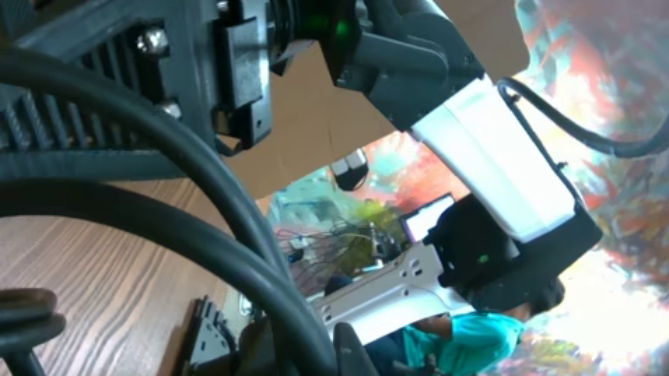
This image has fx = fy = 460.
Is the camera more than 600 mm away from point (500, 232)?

No

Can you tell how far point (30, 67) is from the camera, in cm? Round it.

I'd estimate 8 cm.

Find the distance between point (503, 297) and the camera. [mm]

That's 391 mm.

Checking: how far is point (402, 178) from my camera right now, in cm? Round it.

Looks like 263 cm.

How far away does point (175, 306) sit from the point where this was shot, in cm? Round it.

That's 60 cm.

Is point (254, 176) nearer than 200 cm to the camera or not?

Yes

